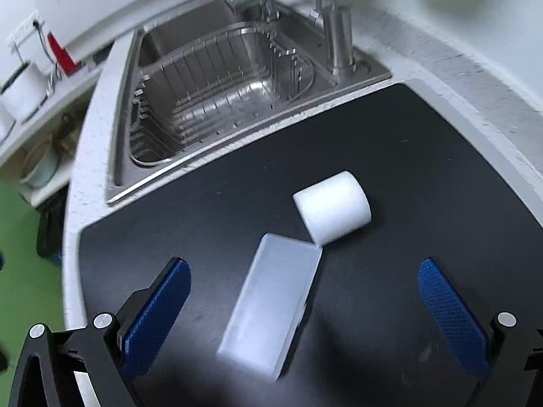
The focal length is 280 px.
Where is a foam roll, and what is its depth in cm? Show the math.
Position in the image: (333, 207)
Edge pixels: (303, 222), (364, 193)
Apparent span = sqrt((364 - 303)^2 + (222 - 193)^2) = 68 px
Physical span ≈ 4.7 cm
Distance = focal length * physical span / apparent span = 280 * 4.7 / 68 = 19.4 cm
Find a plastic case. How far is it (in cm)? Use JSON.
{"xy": [271, 303], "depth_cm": 18.8}
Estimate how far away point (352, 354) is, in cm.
16.7
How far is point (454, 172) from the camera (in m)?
0.237
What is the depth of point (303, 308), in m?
0.184
